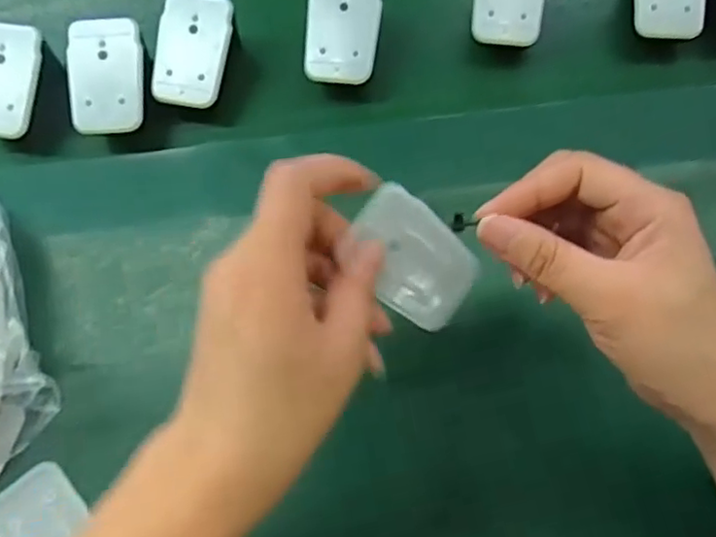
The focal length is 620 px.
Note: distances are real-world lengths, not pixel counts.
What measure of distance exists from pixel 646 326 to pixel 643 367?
18 mm

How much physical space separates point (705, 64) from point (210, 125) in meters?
0.334

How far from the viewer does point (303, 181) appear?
0.722 ft

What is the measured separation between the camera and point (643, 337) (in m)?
0.222

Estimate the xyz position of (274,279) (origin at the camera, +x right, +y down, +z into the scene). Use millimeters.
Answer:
(-28, 3, 216)

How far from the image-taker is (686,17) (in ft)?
1.211

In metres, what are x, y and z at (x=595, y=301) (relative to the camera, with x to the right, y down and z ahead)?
(0.090, 0.012, 0.228)

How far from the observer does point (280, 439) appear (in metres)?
0.214

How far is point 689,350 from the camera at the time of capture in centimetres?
21.6

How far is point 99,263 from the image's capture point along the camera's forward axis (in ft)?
1.240

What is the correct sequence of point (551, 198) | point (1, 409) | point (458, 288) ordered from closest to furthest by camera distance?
point (551, 198), point (458, 288), point (1, 409)

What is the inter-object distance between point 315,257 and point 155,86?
0.633ft

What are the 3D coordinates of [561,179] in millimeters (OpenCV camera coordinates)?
(80, -35, 238)

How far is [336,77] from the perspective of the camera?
1.263 ft

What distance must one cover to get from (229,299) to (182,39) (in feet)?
0.767

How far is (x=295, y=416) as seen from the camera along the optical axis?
0.214 metres

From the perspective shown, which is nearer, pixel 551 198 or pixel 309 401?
pixel 309 401

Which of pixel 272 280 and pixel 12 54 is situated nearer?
pixel 272 280

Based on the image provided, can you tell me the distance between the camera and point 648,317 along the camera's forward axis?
0.219 m

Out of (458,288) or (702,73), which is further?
(702,73)

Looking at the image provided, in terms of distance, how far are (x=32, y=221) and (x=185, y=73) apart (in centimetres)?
12.7

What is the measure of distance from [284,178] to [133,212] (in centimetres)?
20.2

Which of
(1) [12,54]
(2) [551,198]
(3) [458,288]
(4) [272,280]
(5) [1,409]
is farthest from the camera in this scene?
(1) [12,54]
